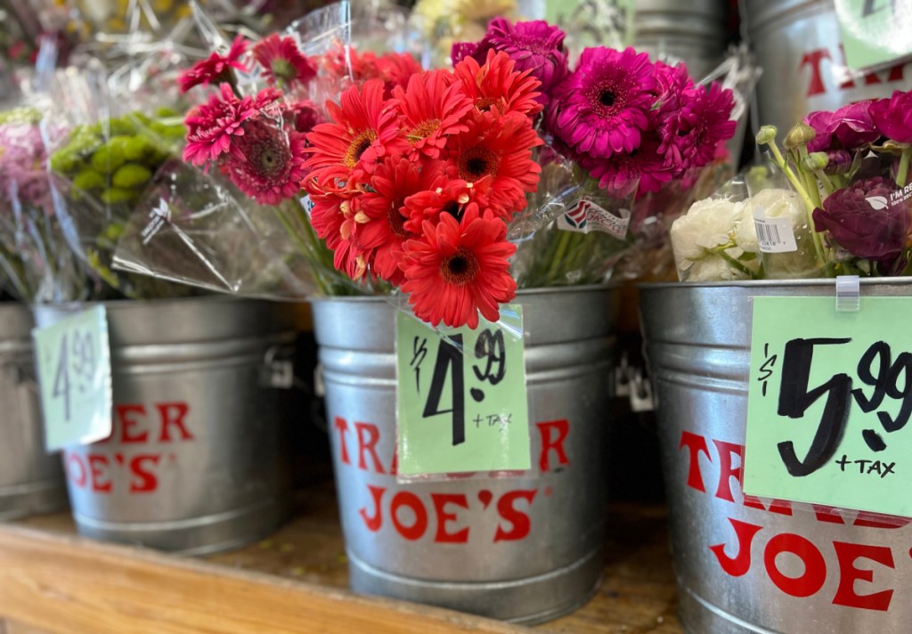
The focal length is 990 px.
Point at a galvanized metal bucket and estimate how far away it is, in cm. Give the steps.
Pixel: (481, 515)
Edge pixels: (390, 304), (519, 621)
Size in pixels = √((519 - 390)² + (621 - 304)²) = 342 px
Actual size ≈ 31.5 cm
Depth = focal length × actual size / size in pixels = 990 × 31.5 / 342 = 91.2 cm
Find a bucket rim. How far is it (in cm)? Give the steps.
Pixel: (518, 295)
Edge pixels: (307, 300), (619, 287)
Size in pixels = √((619 - 307)² + (300 - 287)²) = 312 px
Actual size ≈ 27.1 cm
Depth = focal length × actual size / size in pixels = 990 × 27.1 / 312 = 86.0 cm
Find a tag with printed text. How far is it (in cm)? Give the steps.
Pixel: (461, 396)
Edge pixels: (461, 471), (463, 329)
Size in pixels = √((463 - 461)² + (471 - 329)²) = 142 px
Actual size ≈ 12.3 cm
Depth = focal length × actual size / size in pixels = 990 × 12.3 / 142 = 85.8 cm
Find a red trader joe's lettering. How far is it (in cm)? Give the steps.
Pixel: (443, 504)
Edge pixels: (340, 461), (548, 492)
Size in pixels = √((548 - 340)² + (492 - 461)²) = 210 px
Actual size ≈ 19.1 cm
Depth = focal length × actual size / size in pixels = 990 × 19.1 / 210 = 90.0 cm
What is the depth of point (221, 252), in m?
1.02
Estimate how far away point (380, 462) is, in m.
0.91
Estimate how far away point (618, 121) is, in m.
0.78
